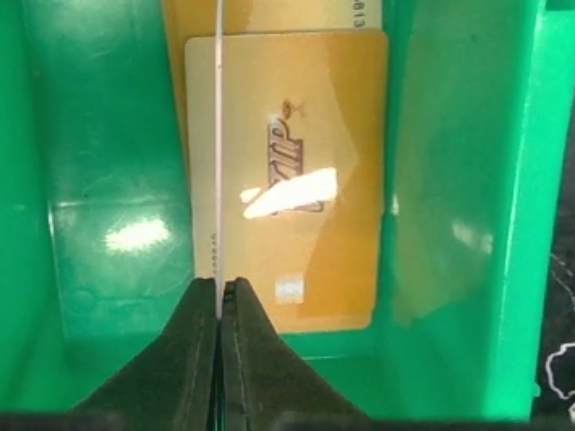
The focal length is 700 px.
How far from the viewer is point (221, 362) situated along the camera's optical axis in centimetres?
9.9

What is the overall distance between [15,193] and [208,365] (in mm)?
91

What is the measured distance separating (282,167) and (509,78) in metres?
0.083

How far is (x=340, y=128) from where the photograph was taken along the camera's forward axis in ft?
0.639

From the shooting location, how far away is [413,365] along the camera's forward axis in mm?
188

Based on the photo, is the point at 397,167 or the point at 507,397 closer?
the point at 507,397

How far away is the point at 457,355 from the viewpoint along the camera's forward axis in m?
0.160

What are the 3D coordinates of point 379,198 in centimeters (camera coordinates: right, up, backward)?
(2.6, 0.5, -20.5)

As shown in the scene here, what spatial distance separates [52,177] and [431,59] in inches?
4.15

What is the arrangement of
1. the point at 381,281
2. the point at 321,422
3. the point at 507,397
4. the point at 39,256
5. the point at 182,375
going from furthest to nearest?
the point at 381,281 > the point at 39,256 > the point at 507,397 > the point at 182,375 > the point at 321,422

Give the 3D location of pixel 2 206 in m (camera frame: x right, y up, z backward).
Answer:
(-0.065, 0.002, -0.154)

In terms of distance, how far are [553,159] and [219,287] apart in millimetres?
64

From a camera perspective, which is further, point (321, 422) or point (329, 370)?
point (329, 370)

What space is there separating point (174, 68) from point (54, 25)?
33mm

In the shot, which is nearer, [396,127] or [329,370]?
[396,127]

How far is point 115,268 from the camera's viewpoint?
204 millimetres

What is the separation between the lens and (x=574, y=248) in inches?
8.91

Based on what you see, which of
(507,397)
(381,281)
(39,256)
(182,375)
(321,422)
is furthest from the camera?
(381,281)

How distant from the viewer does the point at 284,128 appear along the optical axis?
19.3 centimetres

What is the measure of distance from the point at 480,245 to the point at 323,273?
0.074 meters

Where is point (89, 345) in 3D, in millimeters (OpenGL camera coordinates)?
(-61, -40, -211)

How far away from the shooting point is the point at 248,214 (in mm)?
201

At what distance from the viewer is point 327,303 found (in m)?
0.216
